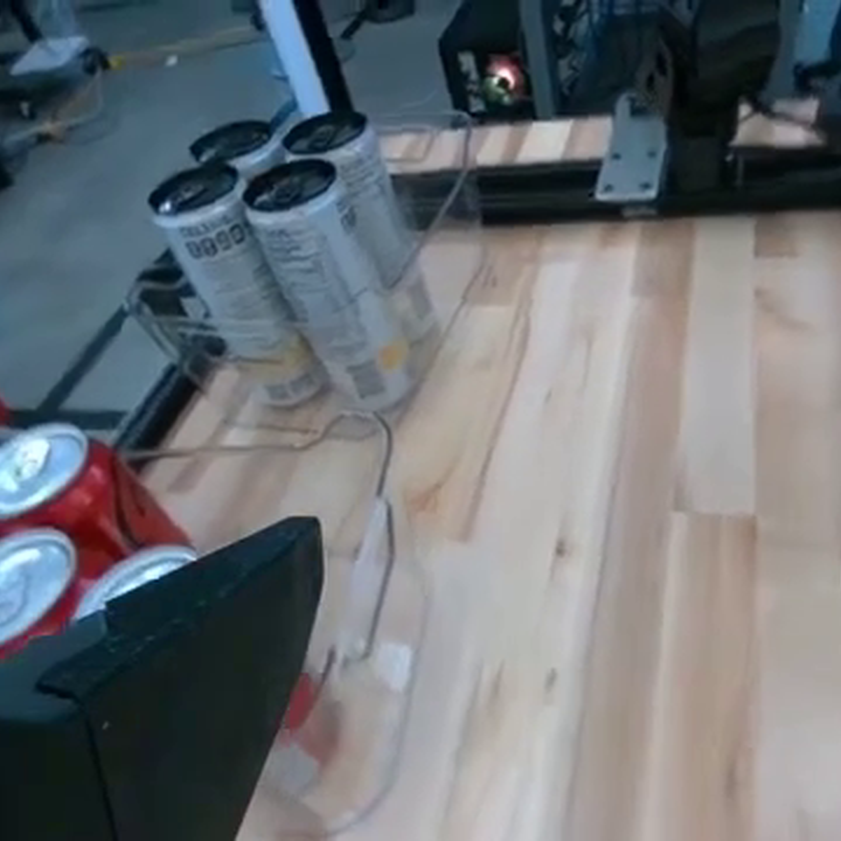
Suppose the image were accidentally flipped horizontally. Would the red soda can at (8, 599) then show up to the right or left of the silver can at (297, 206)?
right
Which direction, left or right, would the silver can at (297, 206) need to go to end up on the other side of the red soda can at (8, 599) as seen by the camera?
left
